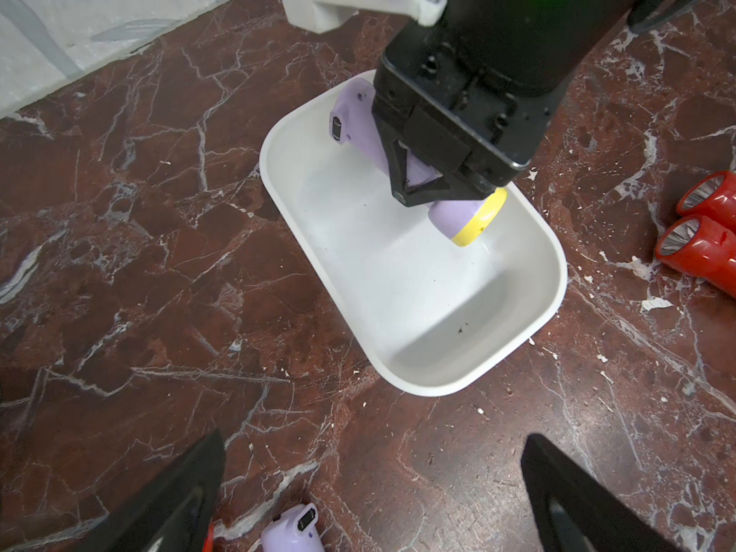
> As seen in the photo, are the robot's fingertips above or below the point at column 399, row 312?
The robot's fingertips appear below the point at column 399, row 312 in the photo.
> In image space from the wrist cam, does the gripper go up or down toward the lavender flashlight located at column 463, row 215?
I'd say up.
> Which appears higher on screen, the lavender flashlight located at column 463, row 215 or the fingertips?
In the frame, the lavender flashlight located at column 463, row 215 appears higher than the fingertips.
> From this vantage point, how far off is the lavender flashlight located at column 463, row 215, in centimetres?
I'd say 19.5 centimeters.
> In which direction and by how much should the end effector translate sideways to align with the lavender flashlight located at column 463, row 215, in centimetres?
I'd say 5.7 centimeters right.
